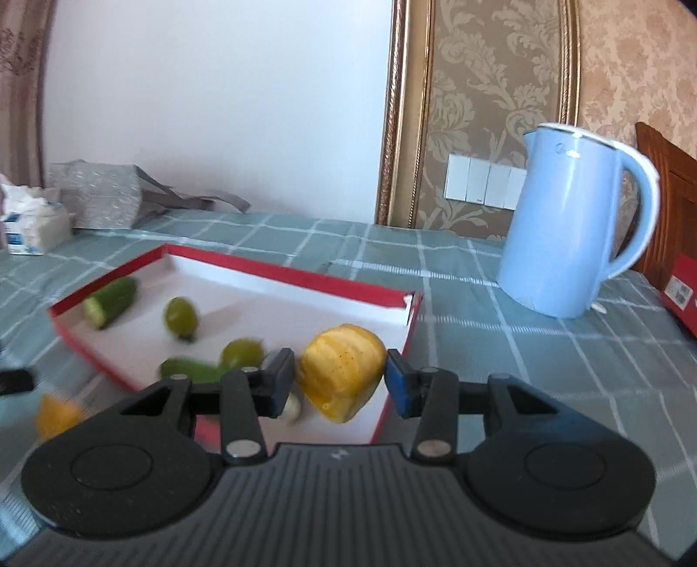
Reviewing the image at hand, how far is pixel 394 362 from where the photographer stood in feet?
0.370

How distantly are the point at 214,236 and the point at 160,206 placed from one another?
182mm

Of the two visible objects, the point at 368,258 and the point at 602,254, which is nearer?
the point at 602,254

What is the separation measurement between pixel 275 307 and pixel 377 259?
184mm

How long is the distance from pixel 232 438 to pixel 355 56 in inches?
29.15

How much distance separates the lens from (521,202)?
0.369 m

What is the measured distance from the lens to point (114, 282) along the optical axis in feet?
0.930

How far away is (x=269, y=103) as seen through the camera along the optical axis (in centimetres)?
66.3

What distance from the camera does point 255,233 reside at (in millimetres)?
510

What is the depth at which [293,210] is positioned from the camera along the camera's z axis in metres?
0.767

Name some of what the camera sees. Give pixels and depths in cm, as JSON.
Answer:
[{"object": "red box", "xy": [279, 273], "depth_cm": 33.4}]

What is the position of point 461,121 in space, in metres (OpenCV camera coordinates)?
(0.238, -0.298, 0.543)

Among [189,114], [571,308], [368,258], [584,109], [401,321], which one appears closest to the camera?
[401,321]

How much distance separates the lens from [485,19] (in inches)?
17.26

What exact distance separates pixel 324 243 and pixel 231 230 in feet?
0.518

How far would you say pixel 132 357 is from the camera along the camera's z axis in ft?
0.772

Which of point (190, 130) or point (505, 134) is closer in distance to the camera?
point (505, 134)

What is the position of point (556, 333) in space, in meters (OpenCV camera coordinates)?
(0.251, 0.066, 0.308)
